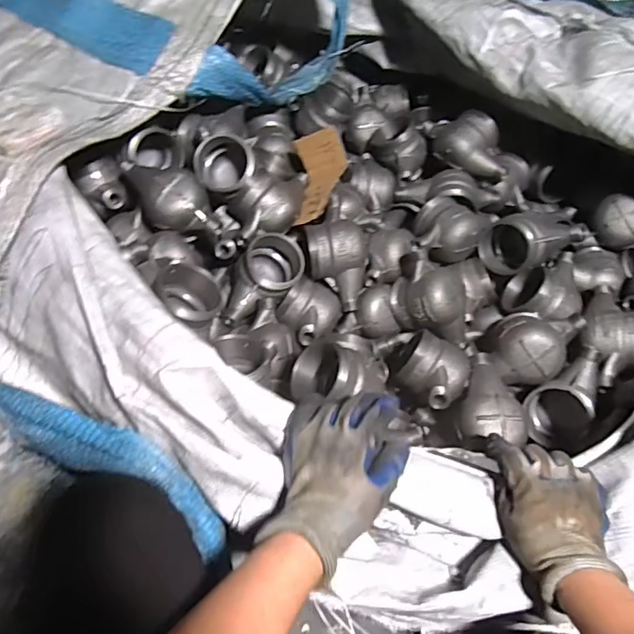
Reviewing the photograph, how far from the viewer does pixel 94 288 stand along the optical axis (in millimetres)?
495

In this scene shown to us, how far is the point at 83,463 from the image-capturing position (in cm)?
46.3

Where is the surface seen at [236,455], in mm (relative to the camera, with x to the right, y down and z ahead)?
(-72, 124, 462)

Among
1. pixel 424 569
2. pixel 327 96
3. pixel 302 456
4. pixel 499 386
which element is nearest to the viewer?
pixel 302 456

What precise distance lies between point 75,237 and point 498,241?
0.59 metres

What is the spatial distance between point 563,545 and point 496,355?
0.846ft

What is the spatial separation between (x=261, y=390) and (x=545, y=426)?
41.4cm

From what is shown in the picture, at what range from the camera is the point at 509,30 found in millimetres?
781

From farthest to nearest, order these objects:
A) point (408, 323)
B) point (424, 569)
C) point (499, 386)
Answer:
point (408, 323) > point (499, 386) > point (424, 569)

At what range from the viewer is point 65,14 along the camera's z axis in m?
0.69

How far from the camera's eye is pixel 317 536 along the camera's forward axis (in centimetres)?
39.0

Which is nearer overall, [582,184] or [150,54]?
[150,54]

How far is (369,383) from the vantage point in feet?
1.81

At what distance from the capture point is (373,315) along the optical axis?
729mm

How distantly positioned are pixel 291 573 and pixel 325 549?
0.03 meters

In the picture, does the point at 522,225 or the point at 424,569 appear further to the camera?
the point at 522,225

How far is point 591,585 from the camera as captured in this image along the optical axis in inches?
16.28

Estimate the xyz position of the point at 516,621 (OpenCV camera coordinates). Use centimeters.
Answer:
(21.6, 33.1, 57.7)

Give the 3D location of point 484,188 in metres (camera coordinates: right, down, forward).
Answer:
(0.270, -0.208, 0.845)

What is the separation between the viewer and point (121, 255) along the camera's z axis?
0.55 meters

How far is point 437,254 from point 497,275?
106mm

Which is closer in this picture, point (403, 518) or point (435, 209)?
point (403, 518)

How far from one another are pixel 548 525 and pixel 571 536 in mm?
21
